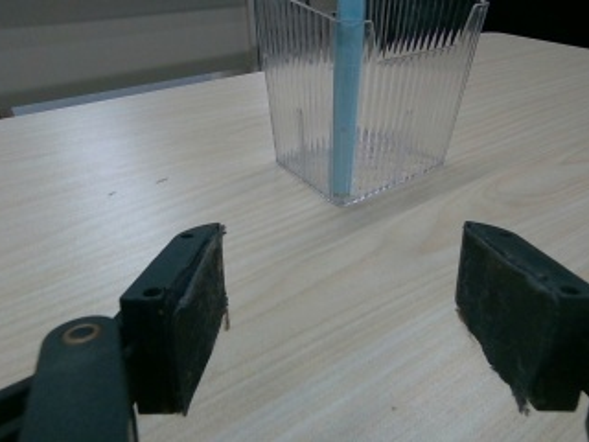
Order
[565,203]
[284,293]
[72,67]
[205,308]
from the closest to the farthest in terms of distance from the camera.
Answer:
[205,308]
[284,293]
[565,203]
[72,67]

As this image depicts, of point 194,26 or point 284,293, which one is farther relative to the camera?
point 194,26

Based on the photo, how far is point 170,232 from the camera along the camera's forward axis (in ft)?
0.767

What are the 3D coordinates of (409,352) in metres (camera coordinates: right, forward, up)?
(0.047, 0.160, -0.054)

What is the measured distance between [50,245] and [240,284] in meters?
0.117

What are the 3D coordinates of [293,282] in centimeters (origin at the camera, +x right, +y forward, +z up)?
(0.0, 19.6, -3.0)

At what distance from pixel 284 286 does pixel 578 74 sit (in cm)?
46.6

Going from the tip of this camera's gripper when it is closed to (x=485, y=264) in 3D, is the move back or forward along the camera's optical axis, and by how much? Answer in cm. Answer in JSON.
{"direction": "back", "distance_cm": 2.8}

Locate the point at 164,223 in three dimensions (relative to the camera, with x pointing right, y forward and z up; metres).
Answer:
(-0.077, 0.242, -0.002)

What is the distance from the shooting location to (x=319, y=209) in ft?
0.809

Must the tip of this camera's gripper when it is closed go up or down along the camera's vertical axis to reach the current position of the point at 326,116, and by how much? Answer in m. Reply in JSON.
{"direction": "up", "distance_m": 0.064}

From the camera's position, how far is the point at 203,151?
32.1 centimetres

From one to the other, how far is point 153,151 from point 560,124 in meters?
0.346

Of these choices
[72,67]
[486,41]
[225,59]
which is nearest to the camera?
[486,41]

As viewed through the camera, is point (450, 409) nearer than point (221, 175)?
Yes

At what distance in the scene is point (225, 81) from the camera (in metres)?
0.471

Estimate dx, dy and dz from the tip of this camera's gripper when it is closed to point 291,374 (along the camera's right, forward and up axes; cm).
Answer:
(-1.5, 4.2, -5.2)

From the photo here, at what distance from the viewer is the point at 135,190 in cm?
27.5

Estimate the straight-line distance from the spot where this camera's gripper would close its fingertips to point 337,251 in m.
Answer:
0.101

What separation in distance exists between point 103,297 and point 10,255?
2.89 inches

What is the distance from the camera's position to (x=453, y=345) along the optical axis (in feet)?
0.531

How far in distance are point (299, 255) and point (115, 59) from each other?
1625 millimetres

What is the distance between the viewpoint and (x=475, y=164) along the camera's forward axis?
0.931ft

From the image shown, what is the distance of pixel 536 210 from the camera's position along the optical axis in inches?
9.25

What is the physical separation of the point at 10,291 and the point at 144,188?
10.3 centimetres

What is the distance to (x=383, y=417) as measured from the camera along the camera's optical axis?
5.49 inches
